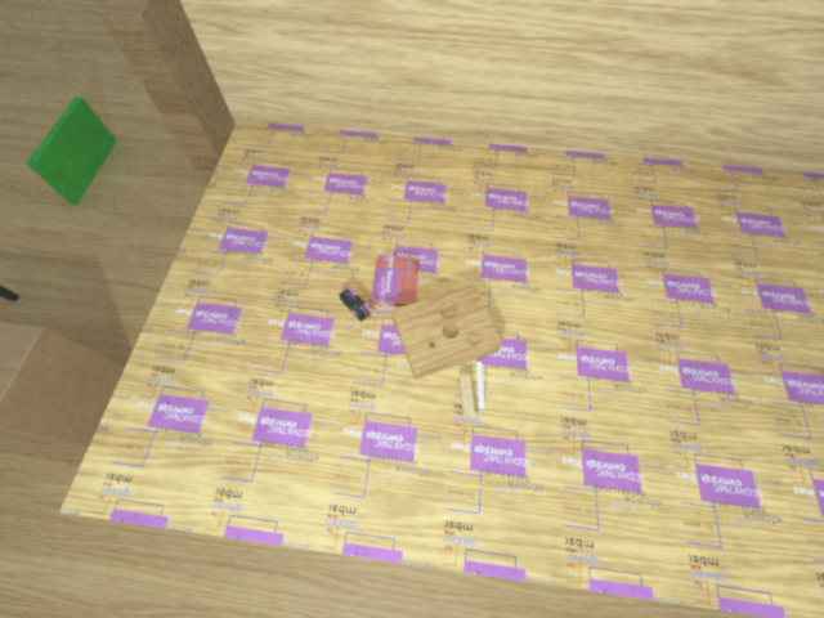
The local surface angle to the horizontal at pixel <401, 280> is 0°.
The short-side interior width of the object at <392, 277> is 9.0 centimetres.
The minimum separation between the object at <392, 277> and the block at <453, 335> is 1.4 centimetres.
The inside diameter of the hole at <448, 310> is 3.6 centimetres.
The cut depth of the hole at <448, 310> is 0.6 centimetres.
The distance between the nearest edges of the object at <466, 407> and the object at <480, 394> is 1.2 centimetres.
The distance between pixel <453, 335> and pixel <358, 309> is 21.1 centimetres.
